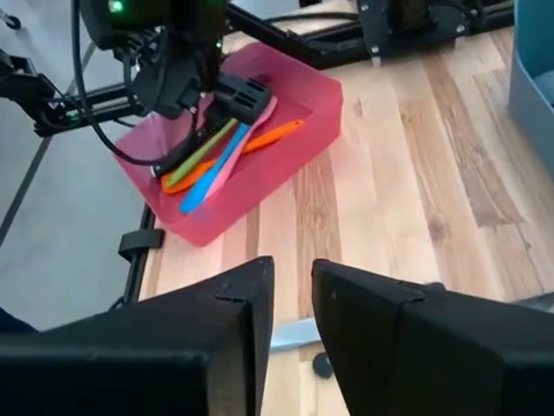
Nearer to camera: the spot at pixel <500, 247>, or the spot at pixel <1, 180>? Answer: spot at pixel <500, 247>
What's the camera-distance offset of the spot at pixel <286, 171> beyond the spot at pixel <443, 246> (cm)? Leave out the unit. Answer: 8.9
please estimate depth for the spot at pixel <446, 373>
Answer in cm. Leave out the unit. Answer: 5.0
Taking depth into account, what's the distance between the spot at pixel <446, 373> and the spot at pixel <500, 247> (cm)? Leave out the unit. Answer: 35.1
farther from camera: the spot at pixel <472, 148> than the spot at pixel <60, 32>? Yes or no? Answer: no
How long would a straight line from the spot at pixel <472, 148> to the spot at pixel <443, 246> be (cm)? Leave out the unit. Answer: 12.7
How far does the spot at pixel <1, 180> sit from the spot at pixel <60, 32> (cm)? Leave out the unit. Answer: 165.0
